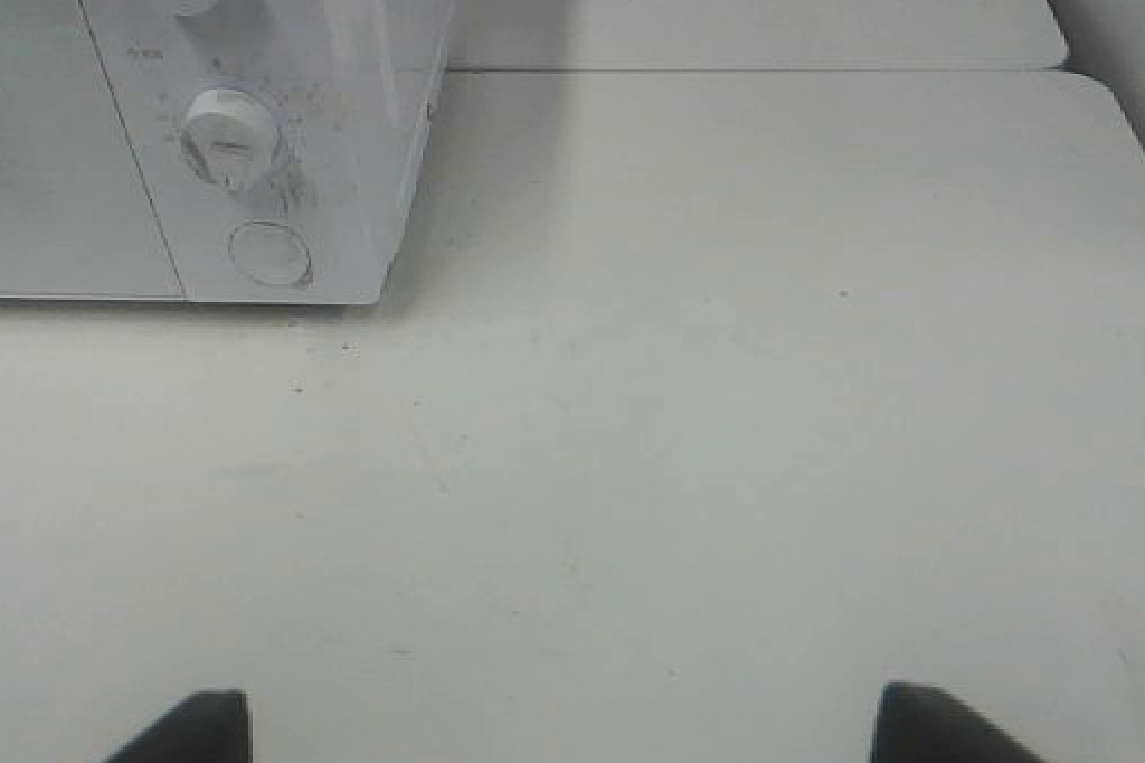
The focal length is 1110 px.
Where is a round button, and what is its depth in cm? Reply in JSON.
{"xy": [267, 251], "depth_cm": 50.5}
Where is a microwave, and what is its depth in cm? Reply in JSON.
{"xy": [150, 142], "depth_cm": 46.5}
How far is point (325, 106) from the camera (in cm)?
44.8
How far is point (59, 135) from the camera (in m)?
0.467
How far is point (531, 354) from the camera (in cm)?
52.4
